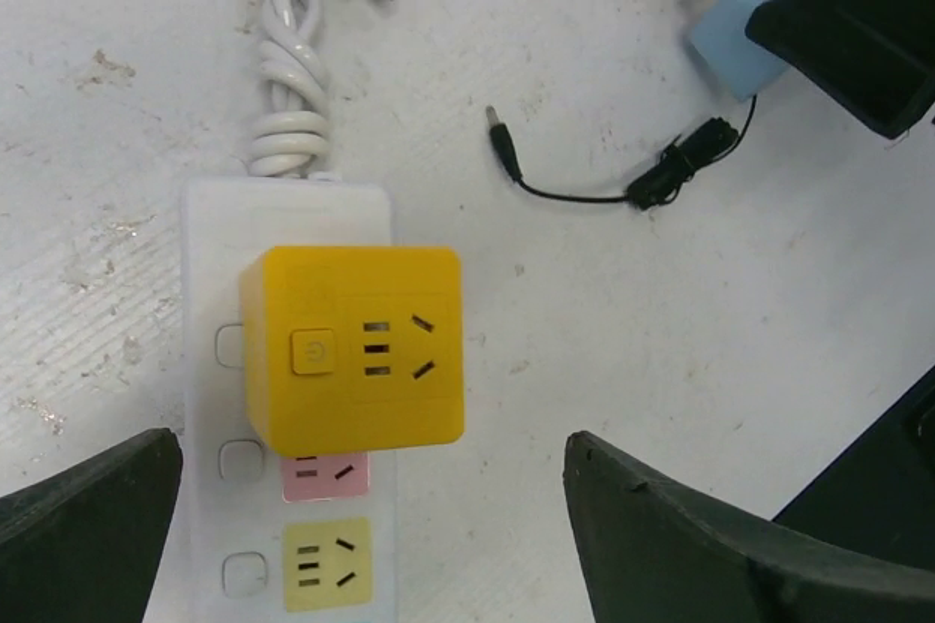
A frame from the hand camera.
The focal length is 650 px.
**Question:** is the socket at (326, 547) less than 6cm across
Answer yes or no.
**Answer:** yes

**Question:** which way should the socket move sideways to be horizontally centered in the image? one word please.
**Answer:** right

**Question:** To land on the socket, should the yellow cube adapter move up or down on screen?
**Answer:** down

